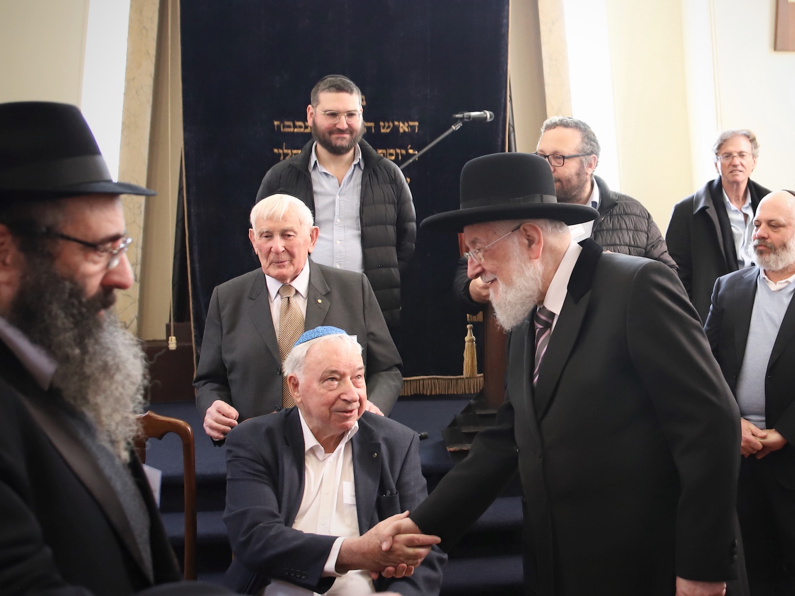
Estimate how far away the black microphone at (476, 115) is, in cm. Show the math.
Edge pixels: (453, 116), (494, 115)
True span across the view ≈ 24.9 cm
Apparent span = √((494 − 453)² + (116 − 115)²) = 41 px
Focal length ≈ 740 px
Distance = focal length × true span / apparent span = 740 × 24.9 / 41 = 449.4 cm
